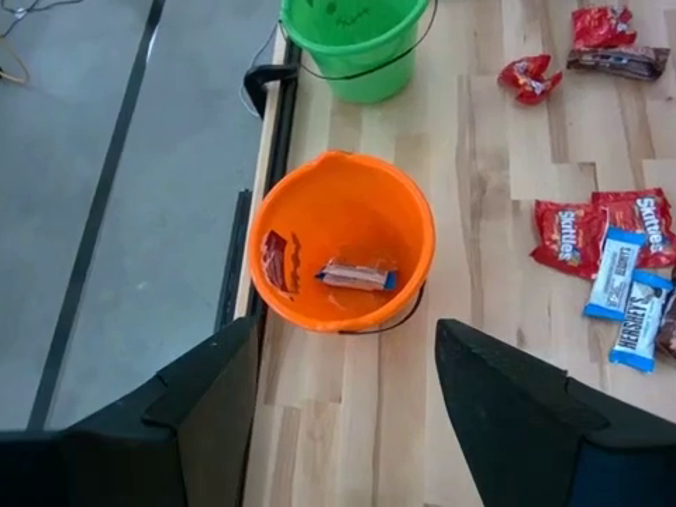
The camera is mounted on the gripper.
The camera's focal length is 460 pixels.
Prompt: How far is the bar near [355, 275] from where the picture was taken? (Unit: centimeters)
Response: 50 centimeters

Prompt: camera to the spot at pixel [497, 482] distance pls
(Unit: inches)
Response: 3 inches

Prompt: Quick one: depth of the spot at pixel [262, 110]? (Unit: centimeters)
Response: 68 centimeters

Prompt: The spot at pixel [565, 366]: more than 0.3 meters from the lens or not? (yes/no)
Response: yes

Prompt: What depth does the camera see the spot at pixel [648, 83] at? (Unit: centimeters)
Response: 54 centimeters

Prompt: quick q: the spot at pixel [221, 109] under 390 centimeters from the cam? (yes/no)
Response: yes

